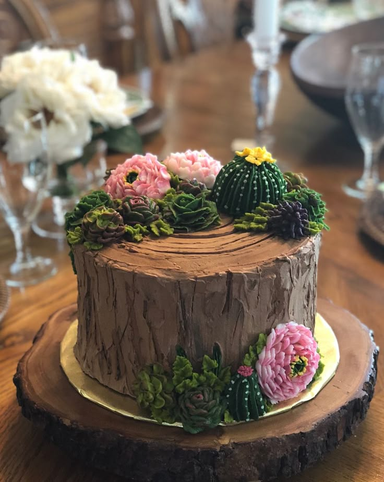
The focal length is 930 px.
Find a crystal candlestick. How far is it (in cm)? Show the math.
Location: (264, 83)
Edge pixels: (263, 145), (265, 37)
Span in the image = sqrt((265 - 263)^2 + (145 - 37)^2) = 108 px
Physical span: about 15.6 cm
Depth = focal length * physical span / span in the image = 930 * 15.6 / 108 = 134.3 cm
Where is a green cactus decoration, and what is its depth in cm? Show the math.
Location: (248, 183)
Edge pixels: (213, 200), (278, 168)
Span in the image = sqrt((278 - 213)^2 + (200 - 168)^2) = 72 px
Physical span: about 6.2 cm
Depth = focal length * physical span / span in the image = 930 * 6.2 / 72 = 80.1 cm
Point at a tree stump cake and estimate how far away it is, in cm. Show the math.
Location: (189, 297)
Edge pixels: (80, 324), (316, 268)
Span in the image = sqrt((316 - 80)^2 + (324 - 268)^2) = 243 px
Physical span: about 19.5 cm
Depth = focal length * physical span / span in the image = 930 * 19.5 / 243 = 74.6 cm
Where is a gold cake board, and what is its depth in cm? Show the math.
Location: (137, 413)
Edge pixels: (72, 384), (335, 369)
Span in the image = sqrt((335 - 72)^2 + (384 - 369)^2) = 263 px
Physical span: about 22.5 cm
Depth = focal length * physical span / span in the image = 930 * 22.5 / 263 = 79.6 cm
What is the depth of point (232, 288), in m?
0.728
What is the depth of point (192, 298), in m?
0.727
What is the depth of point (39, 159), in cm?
108.7
